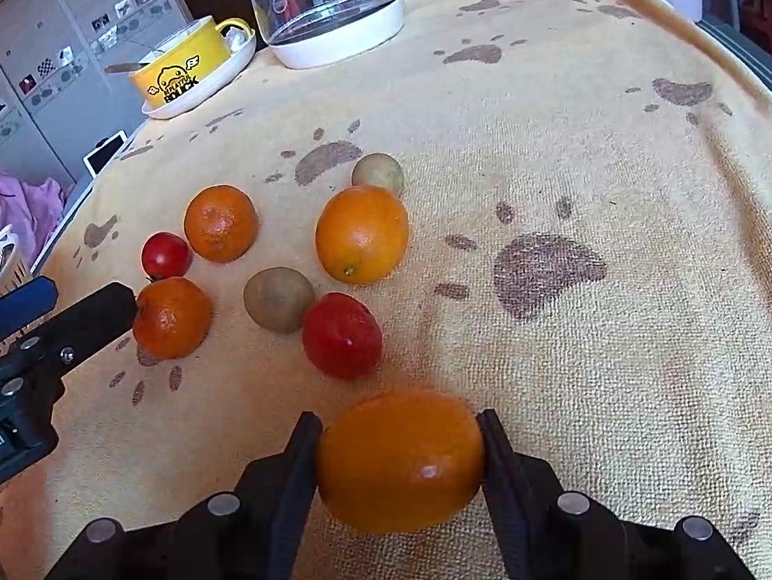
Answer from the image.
Input: If this photo were rotated 90 degrees counterclockwise, would the small red tomato at (341, 338) end up below or above the smaller tangerine at (221, 217)?
Output: above
Input: If someone at the camera is told to take the leftmost of the two, which do they pick, the small red tomato at (341, 338) or the smaller tangerine at (221, 217)?
Output: the smaller tangerine
Input: In a left-to-right mirrored copy of this picture, which half holds the white plate at (240, 60): left or right?
Output: right
